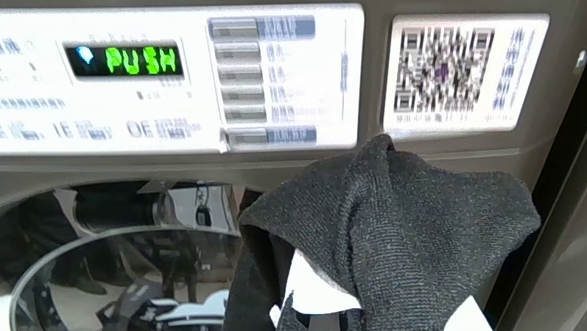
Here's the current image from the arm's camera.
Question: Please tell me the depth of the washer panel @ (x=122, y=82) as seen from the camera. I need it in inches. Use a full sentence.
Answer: In camera coordinates, the washer panel @ (x=122, y=82) has a depth of 12.5in.

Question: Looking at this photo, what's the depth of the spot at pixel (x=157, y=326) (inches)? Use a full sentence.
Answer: The camera is separated from the spot at pixel (x=157, y=326) by 21.2in.

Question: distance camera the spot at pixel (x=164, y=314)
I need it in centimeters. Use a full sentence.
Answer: The camera is separated from the spot at pixel (x=164, y=314) by 52.3cm.

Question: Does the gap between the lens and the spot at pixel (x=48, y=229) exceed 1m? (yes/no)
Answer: no

